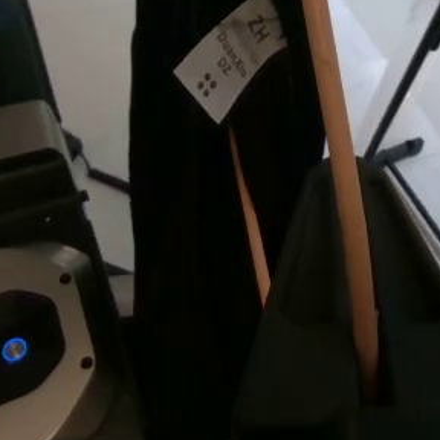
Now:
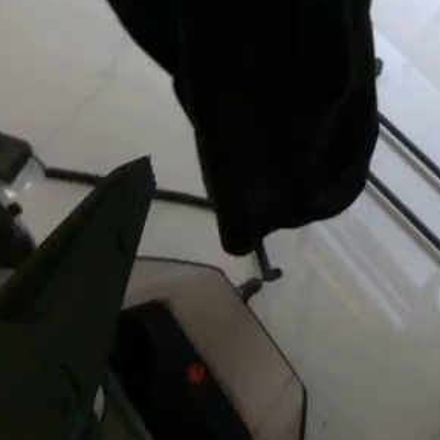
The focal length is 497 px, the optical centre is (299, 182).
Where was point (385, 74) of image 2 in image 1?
[424, 154]
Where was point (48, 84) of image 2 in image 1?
[114, 95]
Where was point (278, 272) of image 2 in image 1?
hidden
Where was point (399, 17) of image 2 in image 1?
out of view
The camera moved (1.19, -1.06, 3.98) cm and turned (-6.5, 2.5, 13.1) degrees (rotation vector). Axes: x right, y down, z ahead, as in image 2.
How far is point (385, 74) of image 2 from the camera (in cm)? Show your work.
Match in image 1: (424, 154)
Lens distortion: small
Without the rotation = (424, 154) rotated by (6.5, -2.5, -13.1) degrees = (387, 72)
Parallax in x = 387 - 385 = 2 px, too small to triangulate
Depth by eye ≈ 110.7 cm
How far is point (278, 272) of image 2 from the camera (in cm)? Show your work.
Match in image 1: hidden, so can't triangulate
Depth by eye ≈ 89.9 cm
